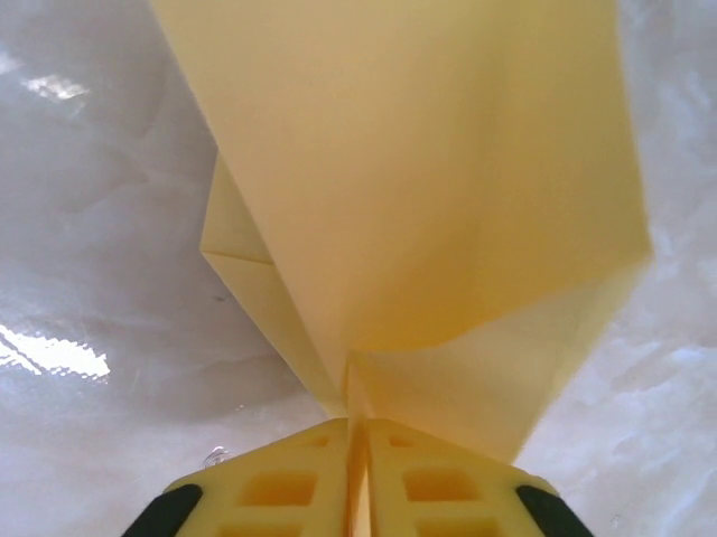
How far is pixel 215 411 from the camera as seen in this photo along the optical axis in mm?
102

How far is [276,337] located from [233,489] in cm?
4.0

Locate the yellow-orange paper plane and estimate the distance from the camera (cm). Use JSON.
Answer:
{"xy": [448, 190], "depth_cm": 9.9}

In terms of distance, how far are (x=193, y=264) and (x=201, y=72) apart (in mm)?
37

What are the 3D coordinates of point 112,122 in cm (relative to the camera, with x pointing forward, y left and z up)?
(7.7, 4.4, 2.7)

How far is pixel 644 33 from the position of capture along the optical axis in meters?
0.107

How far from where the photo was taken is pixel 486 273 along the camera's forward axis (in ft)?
0.354

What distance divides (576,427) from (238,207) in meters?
0.133

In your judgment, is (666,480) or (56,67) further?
(666,480)

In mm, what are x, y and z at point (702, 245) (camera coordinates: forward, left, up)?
(140, -111, 9)

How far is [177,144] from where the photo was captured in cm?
8.2

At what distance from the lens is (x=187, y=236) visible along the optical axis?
88 mm

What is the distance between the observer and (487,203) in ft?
0.338

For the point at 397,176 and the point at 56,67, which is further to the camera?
the point at 397,176

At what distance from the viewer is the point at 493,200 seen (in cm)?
10.3

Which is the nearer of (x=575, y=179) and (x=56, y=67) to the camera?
(x=56, y=67)

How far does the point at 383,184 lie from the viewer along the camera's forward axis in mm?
95

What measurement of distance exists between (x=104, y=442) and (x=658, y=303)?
0.534 feet
